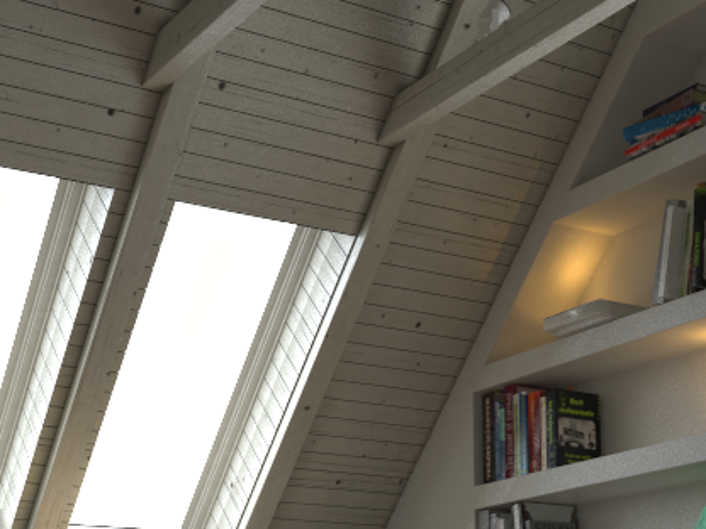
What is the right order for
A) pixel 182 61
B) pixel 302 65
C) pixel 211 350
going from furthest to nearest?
1. pixel 211 350
2. pixel 302 65
3. pixel 182 61

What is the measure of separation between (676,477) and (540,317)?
0.75 metres

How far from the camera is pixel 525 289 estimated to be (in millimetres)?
4094

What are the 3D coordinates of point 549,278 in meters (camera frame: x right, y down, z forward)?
(0.53, 0.04, 4.10)

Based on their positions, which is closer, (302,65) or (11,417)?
(302,65)

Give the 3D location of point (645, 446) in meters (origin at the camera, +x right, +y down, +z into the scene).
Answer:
(0.70, 0.42, 3.53)

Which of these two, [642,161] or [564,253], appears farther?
[564,253]

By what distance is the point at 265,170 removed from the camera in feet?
12.2

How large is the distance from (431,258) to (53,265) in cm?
96

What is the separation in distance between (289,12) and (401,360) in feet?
3.48

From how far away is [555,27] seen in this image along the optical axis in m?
3.20

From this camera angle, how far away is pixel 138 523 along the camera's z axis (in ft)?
14.7

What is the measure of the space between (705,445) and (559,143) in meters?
0.98

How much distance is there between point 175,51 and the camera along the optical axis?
3.35 metres

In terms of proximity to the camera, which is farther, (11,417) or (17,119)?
(11,417)

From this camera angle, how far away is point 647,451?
3524 mm

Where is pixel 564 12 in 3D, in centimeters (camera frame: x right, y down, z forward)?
(43, -50, 318)

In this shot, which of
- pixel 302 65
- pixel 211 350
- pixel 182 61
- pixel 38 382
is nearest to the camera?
pixel 182 61

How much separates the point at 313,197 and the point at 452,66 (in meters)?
0.51

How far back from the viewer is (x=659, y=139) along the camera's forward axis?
367cm

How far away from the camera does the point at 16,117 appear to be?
343cm

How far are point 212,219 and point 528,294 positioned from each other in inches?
33.8

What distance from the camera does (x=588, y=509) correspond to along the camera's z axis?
157 inches
